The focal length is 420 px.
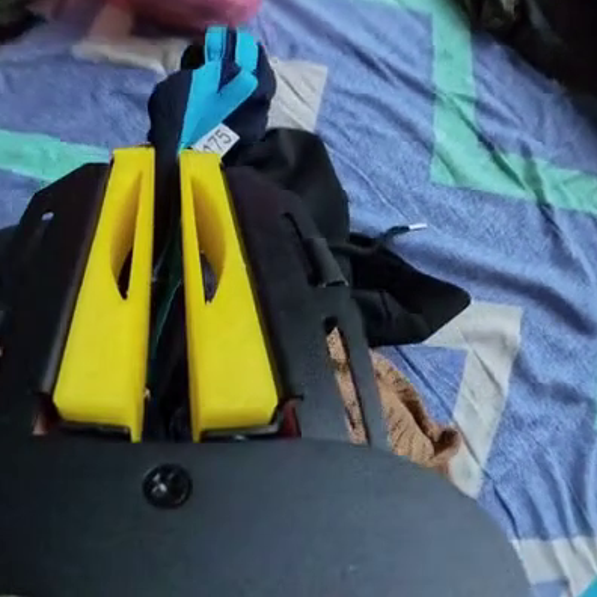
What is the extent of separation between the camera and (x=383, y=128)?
432mm

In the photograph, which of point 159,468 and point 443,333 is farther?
point 443,333

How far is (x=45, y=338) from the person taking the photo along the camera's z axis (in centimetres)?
6.5

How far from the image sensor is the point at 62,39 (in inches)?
16.17

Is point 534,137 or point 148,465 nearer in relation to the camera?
point 148,465

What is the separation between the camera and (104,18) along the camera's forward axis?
421 millimetres

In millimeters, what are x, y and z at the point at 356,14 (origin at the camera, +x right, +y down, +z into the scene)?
(93, -335, 449)

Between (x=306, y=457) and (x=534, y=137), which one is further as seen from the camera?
(x=534, y=137)

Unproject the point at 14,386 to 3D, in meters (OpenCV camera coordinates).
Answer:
(-0.043, 0.017, 0.059)

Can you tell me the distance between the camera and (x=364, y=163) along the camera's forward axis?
424mm

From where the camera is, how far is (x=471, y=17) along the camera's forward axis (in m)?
0.47

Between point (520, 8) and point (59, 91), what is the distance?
0.60m

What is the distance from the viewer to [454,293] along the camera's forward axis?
0.37 meters

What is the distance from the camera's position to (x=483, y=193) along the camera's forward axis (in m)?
0.44

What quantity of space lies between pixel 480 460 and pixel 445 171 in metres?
0.29

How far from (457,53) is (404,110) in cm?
12.1

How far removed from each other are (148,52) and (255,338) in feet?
1.58

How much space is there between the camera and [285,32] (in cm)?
43.5

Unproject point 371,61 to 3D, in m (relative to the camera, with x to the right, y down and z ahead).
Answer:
(0.099, -0.260, 0.441)

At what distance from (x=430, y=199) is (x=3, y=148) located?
0.48 meters

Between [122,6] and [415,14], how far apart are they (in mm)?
392
